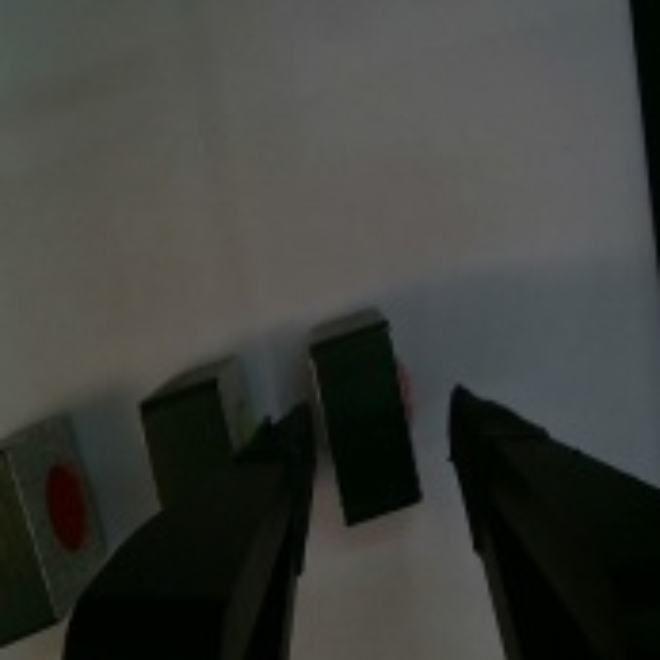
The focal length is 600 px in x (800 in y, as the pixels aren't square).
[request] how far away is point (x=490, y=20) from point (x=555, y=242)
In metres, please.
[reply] 0.054 m.
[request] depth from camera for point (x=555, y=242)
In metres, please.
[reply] 0.185 m.
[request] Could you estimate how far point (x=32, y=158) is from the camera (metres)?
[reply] 0.184 m.
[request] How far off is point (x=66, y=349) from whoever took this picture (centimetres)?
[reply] 18.7 cm.
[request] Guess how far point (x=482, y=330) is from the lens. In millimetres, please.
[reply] 189 mm.
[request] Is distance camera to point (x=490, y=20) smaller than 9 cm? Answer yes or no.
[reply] No.
